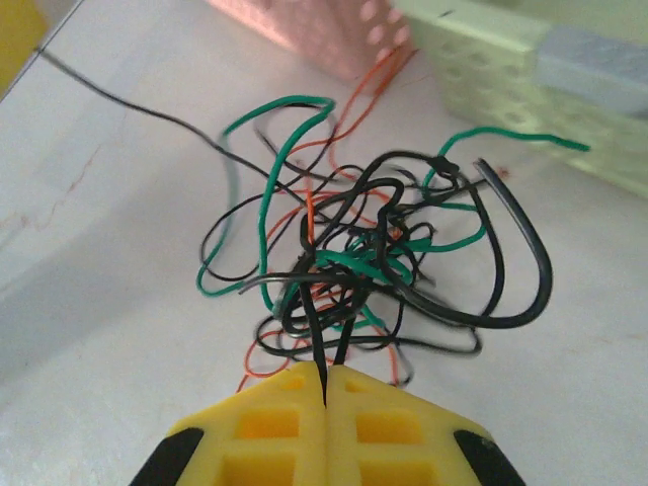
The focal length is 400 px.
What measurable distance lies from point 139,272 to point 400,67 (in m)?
0.207

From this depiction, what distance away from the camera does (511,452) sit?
6.01 inches

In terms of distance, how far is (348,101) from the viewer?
0.776 ft

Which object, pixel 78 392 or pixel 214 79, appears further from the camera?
pixel 214 79

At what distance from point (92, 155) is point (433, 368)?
30.7 centimetres

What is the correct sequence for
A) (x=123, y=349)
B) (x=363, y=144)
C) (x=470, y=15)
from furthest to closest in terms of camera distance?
(x=123, y=349) → (x=363, y=144) → (x=470, y=15)

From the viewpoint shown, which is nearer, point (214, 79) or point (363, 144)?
point (363, 144)

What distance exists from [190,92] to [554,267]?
267 mm

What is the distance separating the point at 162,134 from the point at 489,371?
10.51 inches

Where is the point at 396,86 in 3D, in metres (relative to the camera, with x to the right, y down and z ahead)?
(0.042, -0.089, 0.226)

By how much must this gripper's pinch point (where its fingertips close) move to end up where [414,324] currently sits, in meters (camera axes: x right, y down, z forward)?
(0.041, 0.004, 0.088)

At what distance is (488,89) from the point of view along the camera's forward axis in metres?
0.160

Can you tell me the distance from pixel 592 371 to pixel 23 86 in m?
0.532

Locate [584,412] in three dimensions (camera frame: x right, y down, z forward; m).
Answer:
(0.099, 0.064, 0.148)

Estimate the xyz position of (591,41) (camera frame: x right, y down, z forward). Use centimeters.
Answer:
(7.3, -5.4, 10.6)

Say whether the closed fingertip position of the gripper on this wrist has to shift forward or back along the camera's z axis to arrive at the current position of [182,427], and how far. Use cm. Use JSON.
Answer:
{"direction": "back", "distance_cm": 3.0}

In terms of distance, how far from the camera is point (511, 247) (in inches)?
6.92

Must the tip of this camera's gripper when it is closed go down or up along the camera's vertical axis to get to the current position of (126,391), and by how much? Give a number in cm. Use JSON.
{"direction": "down", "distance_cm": 5.5}

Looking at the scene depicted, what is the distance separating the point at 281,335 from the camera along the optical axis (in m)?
0.206

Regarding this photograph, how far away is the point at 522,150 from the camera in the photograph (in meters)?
0.187

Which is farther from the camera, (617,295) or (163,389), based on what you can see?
(163,389)

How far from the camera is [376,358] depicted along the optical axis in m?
0.184

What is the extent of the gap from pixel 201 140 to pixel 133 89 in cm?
10.7

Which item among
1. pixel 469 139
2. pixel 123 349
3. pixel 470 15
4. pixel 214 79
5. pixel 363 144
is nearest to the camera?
pixel 470 15

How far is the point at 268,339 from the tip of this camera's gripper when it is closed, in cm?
11.9

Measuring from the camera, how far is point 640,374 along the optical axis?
14.5cm

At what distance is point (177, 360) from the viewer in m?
0.227
